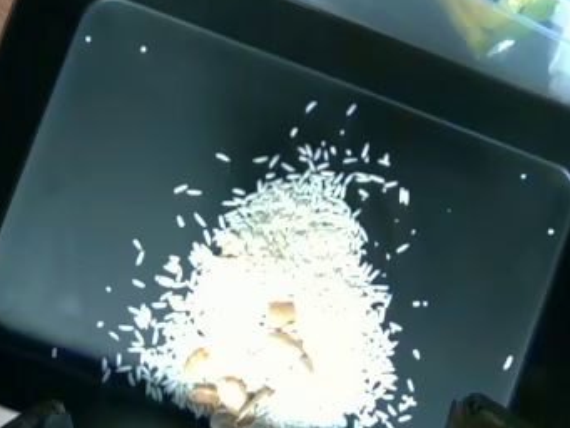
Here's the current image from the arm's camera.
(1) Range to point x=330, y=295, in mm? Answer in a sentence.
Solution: Point x=330, y=295 has a depth from the camera of 246 millimeters.
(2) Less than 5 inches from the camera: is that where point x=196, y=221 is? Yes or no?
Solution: no
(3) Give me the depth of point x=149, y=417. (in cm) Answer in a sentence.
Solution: Point x=149, y=417 lies at roughly 22.8 centimeters from the camera.
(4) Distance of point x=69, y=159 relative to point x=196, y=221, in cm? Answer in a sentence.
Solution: The direct distance between point x=196, y=221 and point x=69, y=159 works out to 6.3 centimeters.
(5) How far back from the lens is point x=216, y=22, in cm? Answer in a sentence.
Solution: The distance from the camera to point x=216, y=22 is 24.3 centimeters.
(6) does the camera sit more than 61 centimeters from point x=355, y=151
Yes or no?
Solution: no
